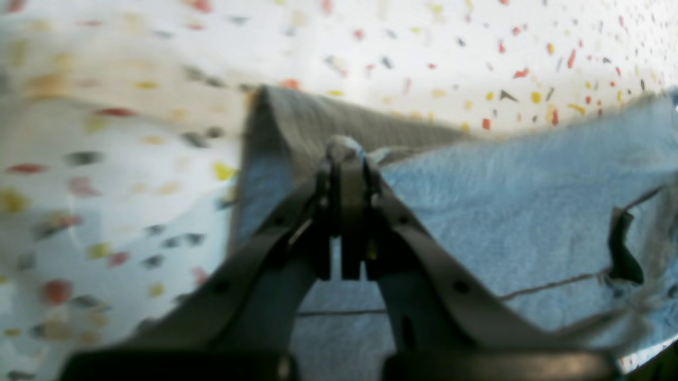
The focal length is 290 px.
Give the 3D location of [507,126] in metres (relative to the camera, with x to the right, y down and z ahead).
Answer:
(0.145, -0.060, 0.255)

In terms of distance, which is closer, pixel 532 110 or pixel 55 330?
pixel 55 330

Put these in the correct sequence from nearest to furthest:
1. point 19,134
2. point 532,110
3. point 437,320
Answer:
point 437,320
point 19,134
point 532,110

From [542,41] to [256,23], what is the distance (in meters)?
0.256

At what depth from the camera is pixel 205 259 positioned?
17.5 cm

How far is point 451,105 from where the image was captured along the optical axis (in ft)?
0.754

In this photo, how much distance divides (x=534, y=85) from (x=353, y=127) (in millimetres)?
190

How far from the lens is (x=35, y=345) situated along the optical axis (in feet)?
0.483

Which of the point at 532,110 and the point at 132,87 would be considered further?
the point at 532,110

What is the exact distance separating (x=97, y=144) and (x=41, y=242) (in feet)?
0.187

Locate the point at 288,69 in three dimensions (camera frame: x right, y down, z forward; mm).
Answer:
(-35, -78, 180)

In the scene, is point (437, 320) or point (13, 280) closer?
point (437, 320)

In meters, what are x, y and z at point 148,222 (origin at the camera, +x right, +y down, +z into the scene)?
(-0.110, 0.016, 0.161)

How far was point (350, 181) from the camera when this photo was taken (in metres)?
0.104

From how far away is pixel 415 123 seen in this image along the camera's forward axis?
0.217 meters

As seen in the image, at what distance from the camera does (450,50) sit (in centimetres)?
22.4

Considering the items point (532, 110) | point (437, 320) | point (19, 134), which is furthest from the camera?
point (532, 110)

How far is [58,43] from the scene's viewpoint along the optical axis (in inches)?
5.53

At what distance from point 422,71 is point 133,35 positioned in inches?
7.21

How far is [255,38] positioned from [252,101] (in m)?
0.037

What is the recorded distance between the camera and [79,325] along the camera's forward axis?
154mm

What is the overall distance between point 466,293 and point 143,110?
177 mm

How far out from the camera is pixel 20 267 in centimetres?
14.2
